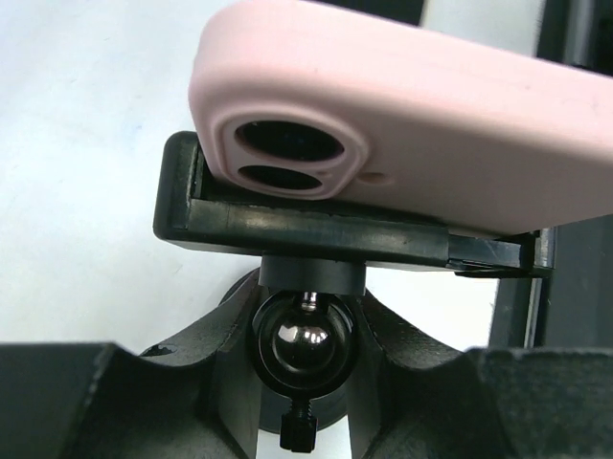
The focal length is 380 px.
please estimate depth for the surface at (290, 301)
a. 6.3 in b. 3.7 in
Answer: b
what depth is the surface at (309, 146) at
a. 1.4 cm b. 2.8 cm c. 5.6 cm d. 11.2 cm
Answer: c
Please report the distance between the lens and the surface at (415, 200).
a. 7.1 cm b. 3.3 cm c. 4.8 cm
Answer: a
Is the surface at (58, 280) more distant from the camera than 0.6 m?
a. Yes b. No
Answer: b
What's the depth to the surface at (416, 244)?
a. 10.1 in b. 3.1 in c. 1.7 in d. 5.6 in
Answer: b
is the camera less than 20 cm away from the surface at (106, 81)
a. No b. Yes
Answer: a
